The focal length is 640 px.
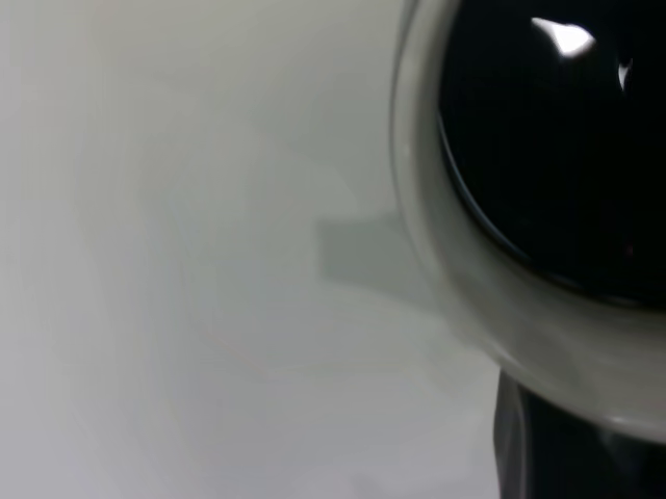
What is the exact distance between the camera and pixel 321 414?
9.34 inches

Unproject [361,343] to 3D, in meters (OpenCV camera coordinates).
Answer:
(0.007, 0.030, 0.219)

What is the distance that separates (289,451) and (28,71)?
0.532 feet

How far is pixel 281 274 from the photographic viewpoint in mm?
214

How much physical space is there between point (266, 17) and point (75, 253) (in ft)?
0.363

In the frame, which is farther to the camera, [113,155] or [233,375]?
[233,375]

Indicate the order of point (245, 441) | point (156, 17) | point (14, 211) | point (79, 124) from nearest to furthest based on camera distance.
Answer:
point (156, 17)
point (79, 124)
point (14, 211)
point (245, 441)

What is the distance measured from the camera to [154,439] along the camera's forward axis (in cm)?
26.0

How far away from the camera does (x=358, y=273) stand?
8.16 inches

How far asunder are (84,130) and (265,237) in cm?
6.6

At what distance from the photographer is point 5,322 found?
251mm

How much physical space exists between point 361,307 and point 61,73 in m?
0.119

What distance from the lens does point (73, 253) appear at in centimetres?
22.8

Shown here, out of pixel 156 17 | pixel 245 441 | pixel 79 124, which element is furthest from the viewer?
pixel 245 441

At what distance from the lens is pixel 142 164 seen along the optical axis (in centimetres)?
20.6

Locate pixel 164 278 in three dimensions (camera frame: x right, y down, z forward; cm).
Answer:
(-6.1, 0.7, 22.3)

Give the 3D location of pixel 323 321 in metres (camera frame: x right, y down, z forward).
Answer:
(-0.006, 0.022, 0.219)

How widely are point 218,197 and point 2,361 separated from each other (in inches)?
5.01

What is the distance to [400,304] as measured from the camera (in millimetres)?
208

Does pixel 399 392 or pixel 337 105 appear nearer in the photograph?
pixel 337 105

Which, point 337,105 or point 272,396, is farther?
point 272,396

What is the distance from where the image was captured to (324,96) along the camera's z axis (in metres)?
0.184

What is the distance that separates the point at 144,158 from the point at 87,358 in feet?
0.298
